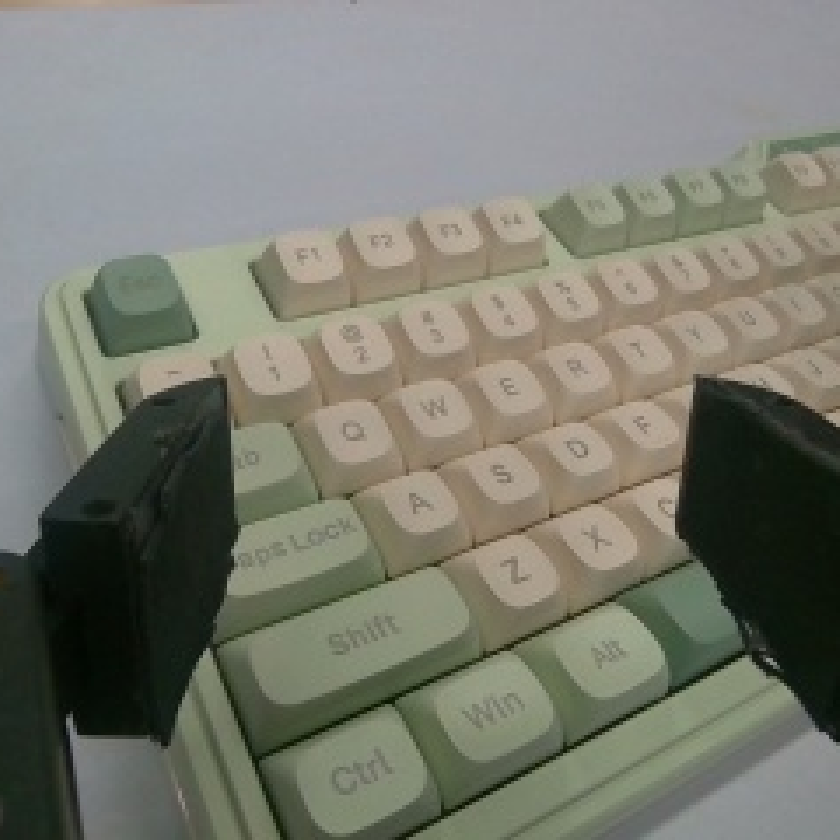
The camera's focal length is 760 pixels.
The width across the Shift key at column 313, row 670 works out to 1.7 cm.
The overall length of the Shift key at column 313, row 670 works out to 3.9 cm.
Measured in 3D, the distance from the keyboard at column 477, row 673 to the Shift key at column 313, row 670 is 2.6 cm.
